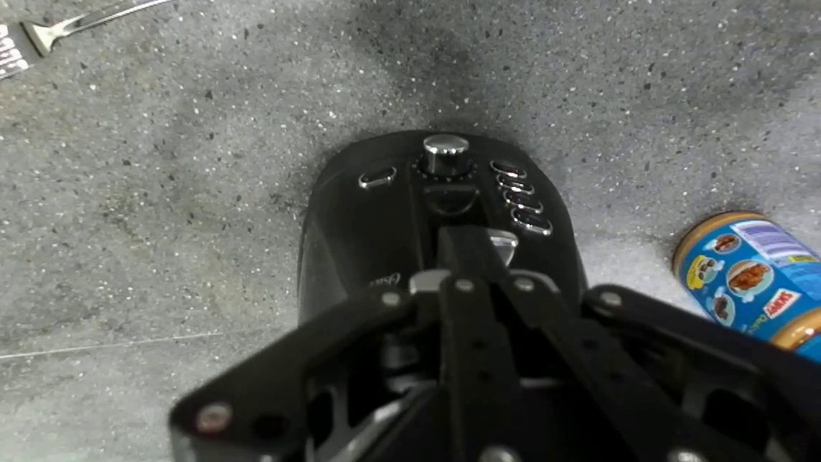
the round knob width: 0.022 m
